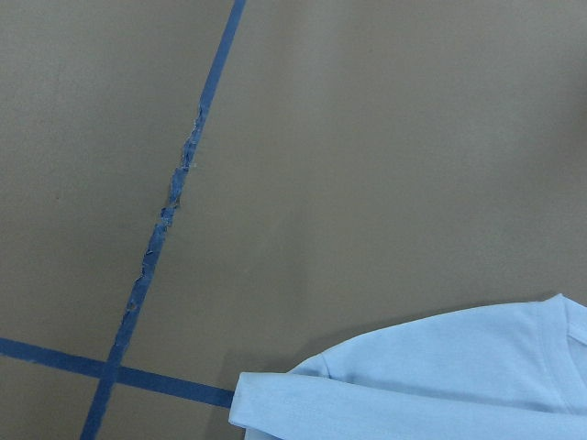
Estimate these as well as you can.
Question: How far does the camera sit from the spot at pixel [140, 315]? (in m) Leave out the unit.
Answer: 0.276

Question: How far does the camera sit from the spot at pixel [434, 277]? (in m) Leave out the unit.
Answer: 0.287

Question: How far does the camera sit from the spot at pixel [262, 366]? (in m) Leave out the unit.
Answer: 0.267

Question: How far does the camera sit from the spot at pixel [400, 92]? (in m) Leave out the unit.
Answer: 0.341

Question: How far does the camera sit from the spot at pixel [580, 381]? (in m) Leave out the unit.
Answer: 0.264

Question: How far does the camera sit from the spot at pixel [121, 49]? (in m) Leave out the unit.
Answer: 0.353

